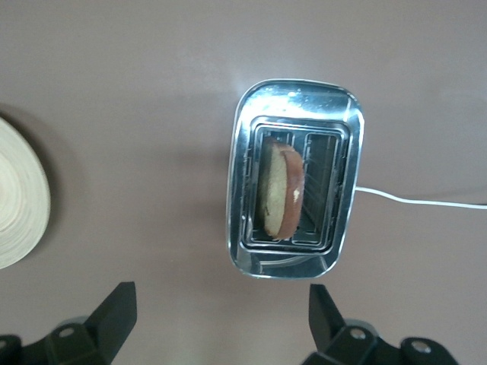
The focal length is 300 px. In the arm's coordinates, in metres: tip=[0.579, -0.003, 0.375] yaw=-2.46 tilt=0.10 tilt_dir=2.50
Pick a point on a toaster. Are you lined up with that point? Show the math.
Toaster: pixel (323, 111)
Where the gripper would land: (230, 197)
Offset right in the picture ≈ 0.107 m
Offset up in the picture ≈ 0.102 m
Picture right, in the arm's axes = (cos(yaw), sin(yaw)) = (cos(-2.46), sin(-2.46)) = (-0.777, -0.630)
Picture up, in the arm's axes = (-sin(yaw), cos(yaw)) = (0.630, -0.777)
Move = offset right × picture right + offset up × picture up = 0.107 × (-0.777, -0.630) + 0.102 × (0.630, -0.777) = (-0.019, -0.147) m
Goal = tip + move = (0.579, -0.003) + (-0.019, -0.147) = (0.560, -0.150) m
Distance to move = √((-0.019)² + (-0.147)²) = 0.148 m
Lined up (within 0.02 m)? 0.148 ≥ 0.02, so no
